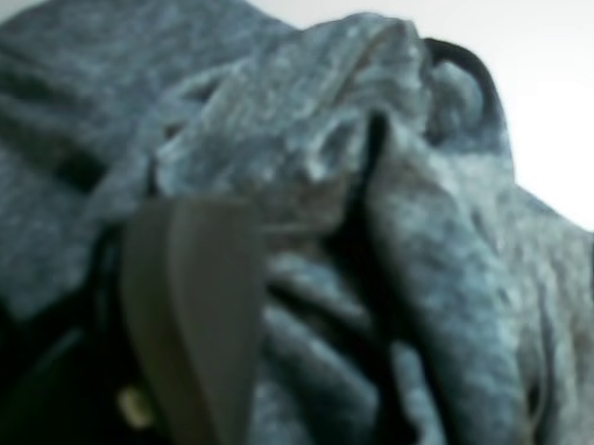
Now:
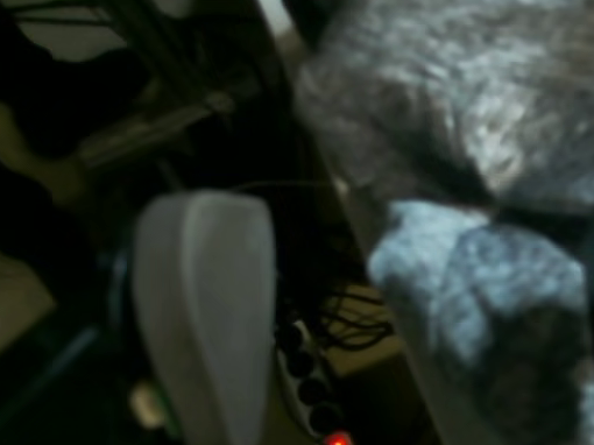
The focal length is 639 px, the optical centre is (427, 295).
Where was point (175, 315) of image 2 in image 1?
on the gripper
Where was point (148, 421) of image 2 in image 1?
on the gripper
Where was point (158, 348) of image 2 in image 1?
on the gripper
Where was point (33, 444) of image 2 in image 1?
on the gripper
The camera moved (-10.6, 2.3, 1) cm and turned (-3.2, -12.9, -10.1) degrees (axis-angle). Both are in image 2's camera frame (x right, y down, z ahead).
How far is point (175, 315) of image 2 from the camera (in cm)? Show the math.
Same point in image 1: it moves with the camera, so can't triangulate
Depth by eye: about 7.7 cm
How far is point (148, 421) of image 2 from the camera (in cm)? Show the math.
Same point in image 1: it moves with the camera, so can't triangulate
Depth by eye: about 8.3 cm
